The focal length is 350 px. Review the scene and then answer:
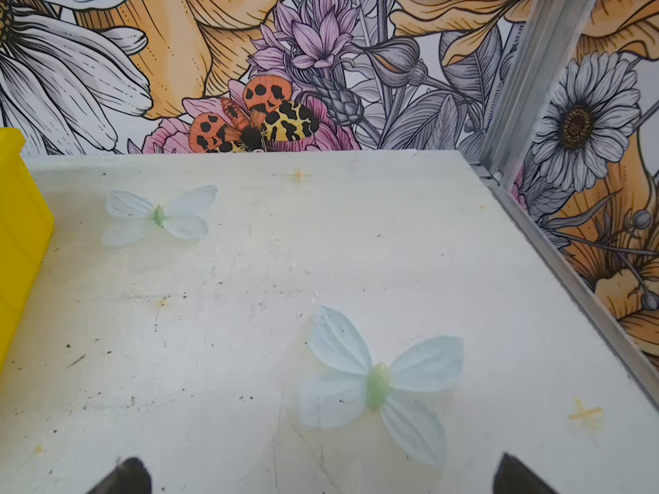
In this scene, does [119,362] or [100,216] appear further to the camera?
[100,216]

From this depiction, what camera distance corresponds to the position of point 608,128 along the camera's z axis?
1.077 feet

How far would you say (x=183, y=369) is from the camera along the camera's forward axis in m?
0.210

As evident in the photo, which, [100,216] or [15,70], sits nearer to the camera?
[100,216]

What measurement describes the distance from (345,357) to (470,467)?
8.8 cm

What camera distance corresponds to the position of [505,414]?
0.659 ft

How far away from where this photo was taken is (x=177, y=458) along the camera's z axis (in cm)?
17.4

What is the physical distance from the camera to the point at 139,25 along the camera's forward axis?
347mm

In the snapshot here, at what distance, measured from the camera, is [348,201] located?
34.6cm

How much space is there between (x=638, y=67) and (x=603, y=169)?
77mm

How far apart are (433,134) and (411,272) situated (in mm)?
245

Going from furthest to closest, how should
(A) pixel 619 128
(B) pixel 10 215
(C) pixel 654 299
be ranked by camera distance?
(A) pixel 619 128
(C) pixel 654 299
(B) pixel 10 215

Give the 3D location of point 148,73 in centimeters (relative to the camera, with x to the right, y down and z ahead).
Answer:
(-19.0, -16.8, 37.3)

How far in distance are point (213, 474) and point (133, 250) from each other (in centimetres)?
18.6

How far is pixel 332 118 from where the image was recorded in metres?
0.430

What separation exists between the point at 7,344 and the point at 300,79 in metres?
0.340

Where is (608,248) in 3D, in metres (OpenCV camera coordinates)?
(0.256, 0.003, 0.331)

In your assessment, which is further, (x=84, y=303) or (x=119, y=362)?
(x=84, y=303)

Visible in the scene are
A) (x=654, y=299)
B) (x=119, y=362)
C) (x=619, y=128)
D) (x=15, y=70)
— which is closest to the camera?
(x=119, y=362)

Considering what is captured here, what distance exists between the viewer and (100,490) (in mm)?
73

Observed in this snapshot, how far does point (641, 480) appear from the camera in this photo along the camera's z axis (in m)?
0.180

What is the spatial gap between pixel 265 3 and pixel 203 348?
308mm

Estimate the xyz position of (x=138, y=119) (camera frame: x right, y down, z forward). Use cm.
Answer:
(-21.5, -13.2, 39.7)
